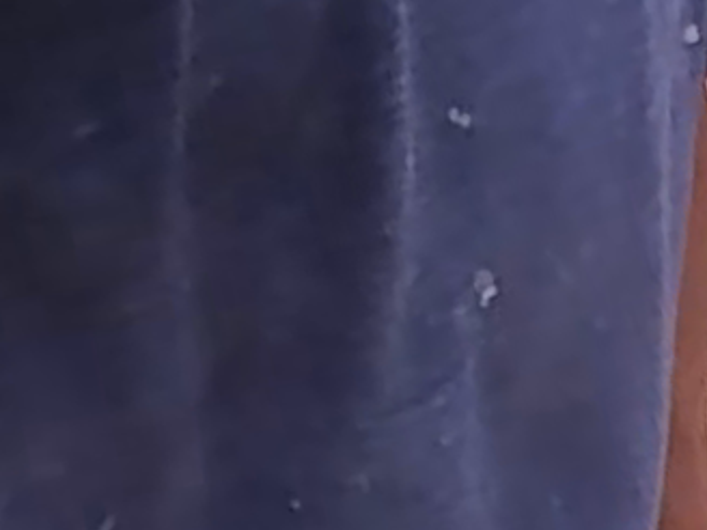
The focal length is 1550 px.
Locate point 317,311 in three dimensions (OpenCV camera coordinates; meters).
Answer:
(-0.005, 0.007, 0.253)

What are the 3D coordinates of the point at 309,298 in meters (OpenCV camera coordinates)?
(-0.007, 0.005, 0.251)

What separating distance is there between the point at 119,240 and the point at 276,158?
0.029m

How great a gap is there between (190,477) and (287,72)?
7.2cm

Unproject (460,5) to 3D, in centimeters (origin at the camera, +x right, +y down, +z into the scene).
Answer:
(1.7, -4.1, 24.4)

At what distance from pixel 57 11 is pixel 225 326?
0.065 meters

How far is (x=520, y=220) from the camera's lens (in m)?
0.268

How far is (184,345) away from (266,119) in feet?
0.124

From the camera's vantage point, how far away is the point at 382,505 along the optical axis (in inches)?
10.61

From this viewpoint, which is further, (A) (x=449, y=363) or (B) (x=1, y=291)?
(A) (x=449, y=363)

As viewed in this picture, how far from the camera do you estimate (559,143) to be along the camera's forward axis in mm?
267

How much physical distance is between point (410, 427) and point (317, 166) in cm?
5.1

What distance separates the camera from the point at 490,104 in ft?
0.831

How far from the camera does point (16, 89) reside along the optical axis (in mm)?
204

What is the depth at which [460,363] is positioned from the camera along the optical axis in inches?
10.66

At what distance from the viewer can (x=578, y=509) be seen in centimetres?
32.4

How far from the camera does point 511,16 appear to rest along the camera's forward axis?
0.822ft

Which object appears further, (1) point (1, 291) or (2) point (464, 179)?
(2) point (464, 179)

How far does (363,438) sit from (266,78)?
6.8cm

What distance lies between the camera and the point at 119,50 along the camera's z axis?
0.209 metres
